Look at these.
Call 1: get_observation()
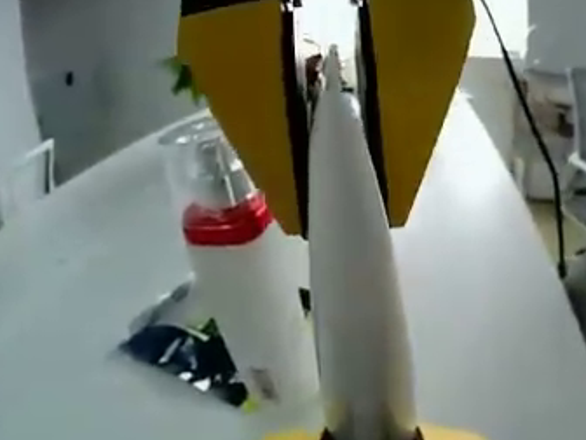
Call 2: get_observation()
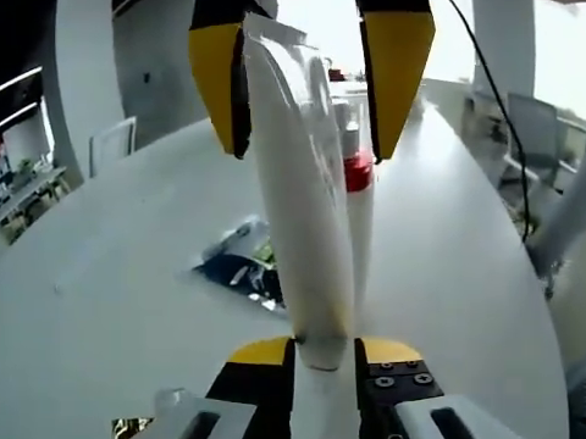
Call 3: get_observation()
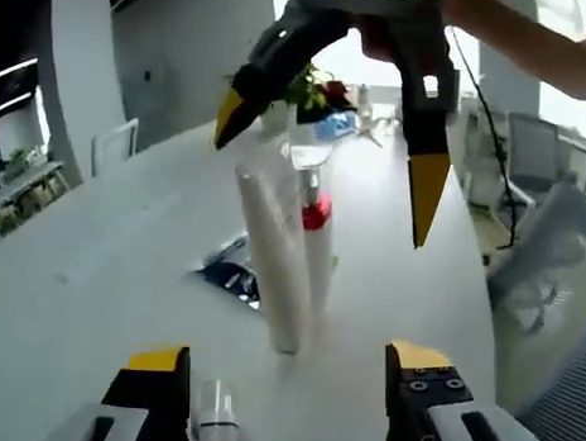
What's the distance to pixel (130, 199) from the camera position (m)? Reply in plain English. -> The depth is 0.576 m.
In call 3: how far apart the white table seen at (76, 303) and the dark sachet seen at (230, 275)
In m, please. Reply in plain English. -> They're about 0.244 m apart.
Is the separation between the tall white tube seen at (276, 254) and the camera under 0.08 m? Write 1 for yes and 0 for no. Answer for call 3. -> 0
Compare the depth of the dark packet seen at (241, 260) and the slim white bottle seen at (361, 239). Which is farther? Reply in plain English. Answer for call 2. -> The dark packet, by depth.
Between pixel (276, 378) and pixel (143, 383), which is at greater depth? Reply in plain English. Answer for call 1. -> Pixel (143, 383) is deeper.
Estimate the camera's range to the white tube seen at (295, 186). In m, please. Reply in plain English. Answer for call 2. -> Looks like 0.068 m.
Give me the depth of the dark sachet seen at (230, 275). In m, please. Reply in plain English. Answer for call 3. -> The depth is 0.320 m.
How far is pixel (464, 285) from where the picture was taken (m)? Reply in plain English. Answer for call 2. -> That's 0.194 m.
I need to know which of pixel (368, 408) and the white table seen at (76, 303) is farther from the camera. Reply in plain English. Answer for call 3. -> The white table seen at (76, 303) is farther.
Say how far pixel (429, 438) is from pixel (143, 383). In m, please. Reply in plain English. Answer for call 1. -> I'd say 0.228 m.
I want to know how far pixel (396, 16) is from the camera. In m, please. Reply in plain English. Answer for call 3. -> That's 0.106 m.
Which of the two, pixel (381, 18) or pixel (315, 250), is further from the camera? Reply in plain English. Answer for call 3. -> It would be pixel (315, 250).
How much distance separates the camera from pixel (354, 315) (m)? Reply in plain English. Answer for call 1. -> The depth is 0.072 m.
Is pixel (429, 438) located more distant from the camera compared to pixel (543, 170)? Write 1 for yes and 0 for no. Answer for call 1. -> 0
